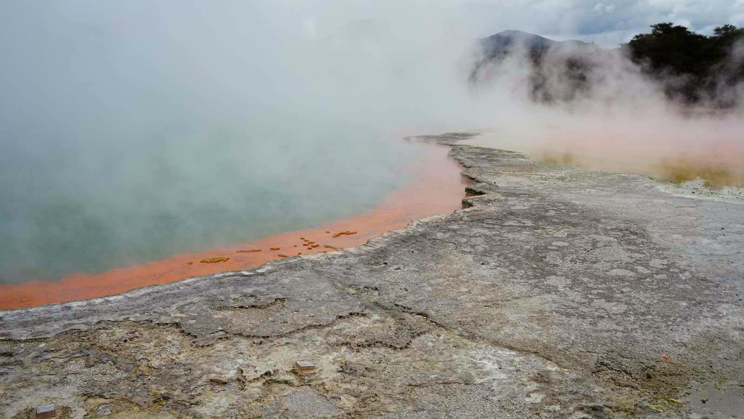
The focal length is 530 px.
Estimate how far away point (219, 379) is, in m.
2.059
